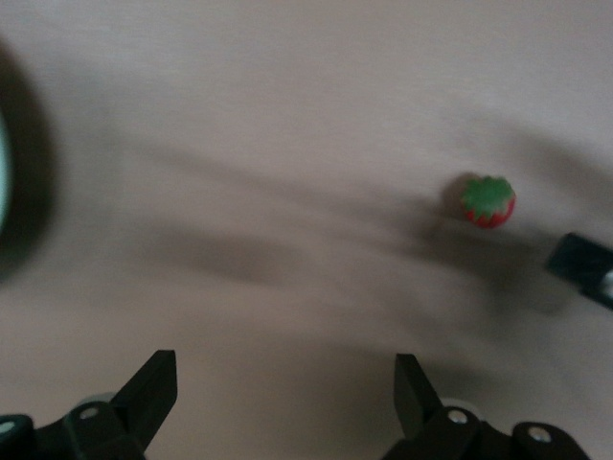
The strawberry appears at a camera distance of 0.229 m.
The lateral shift required before the jaws line up with the strawberry is 0.122 m right.
